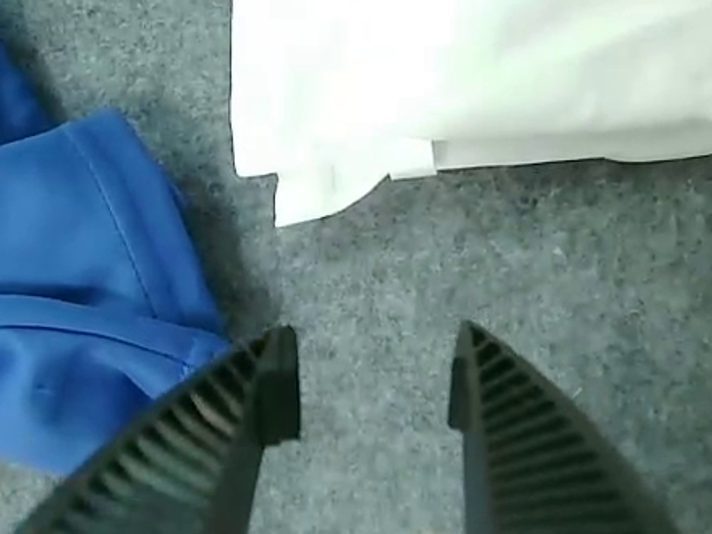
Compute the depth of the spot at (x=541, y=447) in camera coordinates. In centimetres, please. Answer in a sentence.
The spot at (x=541, y=447) lies at roughly 10.0 cm from the camera.

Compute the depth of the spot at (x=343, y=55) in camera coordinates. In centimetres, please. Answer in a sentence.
The spot at (x=343, y=55) lies at roughly 21.3 cm from the camera.

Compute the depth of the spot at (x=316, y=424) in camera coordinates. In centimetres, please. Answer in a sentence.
The spot at (x=316, y=424) lies at roughly 23.8 cm from the camera.

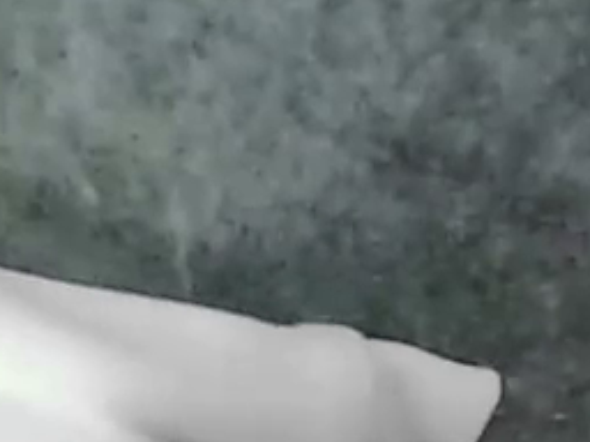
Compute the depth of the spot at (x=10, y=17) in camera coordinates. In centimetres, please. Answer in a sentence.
The spot at (x=10, y=17) lies at roughly 10.9 cm from the camera.

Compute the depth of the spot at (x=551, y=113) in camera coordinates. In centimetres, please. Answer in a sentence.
The spot at (x=551, y=113) lies at roughly 11.3 cm from the camera.

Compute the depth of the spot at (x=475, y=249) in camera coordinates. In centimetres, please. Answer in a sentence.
The spot at (x=475, y=249) lies at roughly 11.6 cm from the camera.

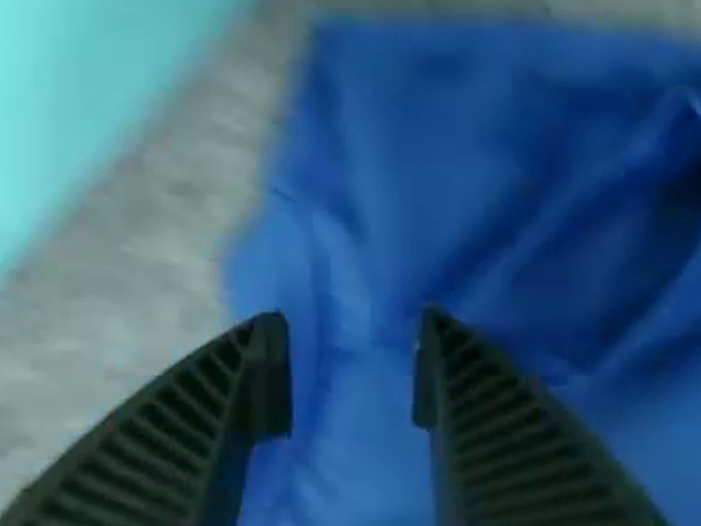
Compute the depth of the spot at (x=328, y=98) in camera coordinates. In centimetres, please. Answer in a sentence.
The spot at (x=328, y=98) lies at roughly 20.3 cm from the camera.

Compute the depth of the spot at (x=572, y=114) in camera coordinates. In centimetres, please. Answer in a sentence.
The spot at (x=572, y=114) lies at roughly 19.1 cm from the camera.

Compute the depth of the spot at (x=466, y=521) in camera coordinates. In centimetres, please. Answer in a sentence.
The spot at (x=466, y=521) lies at roughly 9.0 cm from the camera.

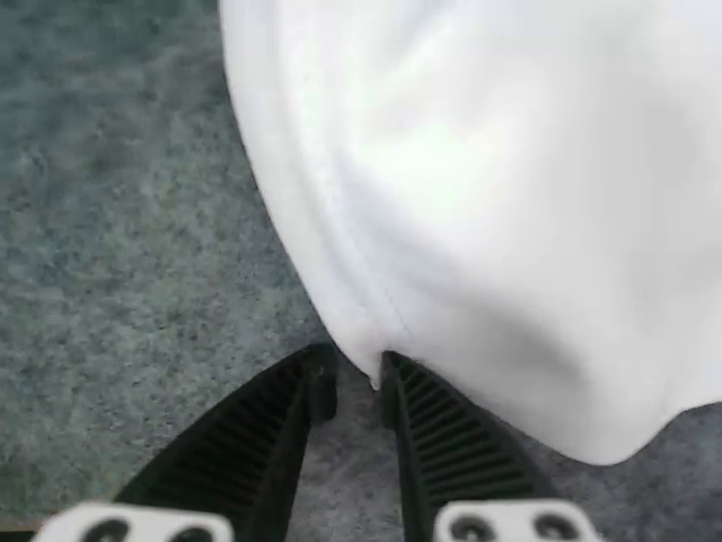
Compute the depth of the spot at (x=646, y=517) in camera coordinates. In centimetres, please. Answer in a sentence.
The spot at (x=646, y=517) lies at roughly 14.5 cm from the camera.

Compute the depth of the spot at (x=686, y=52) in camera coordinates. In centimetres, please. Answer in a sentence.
The spot at (x=686, y=52) lies at roughly 10.1 cm from the camera.

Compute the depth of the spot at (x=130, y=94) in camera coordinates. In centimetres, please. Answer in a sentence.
The spot at (x=130, y=94) lies at roughly 9.6 cm from the camera.

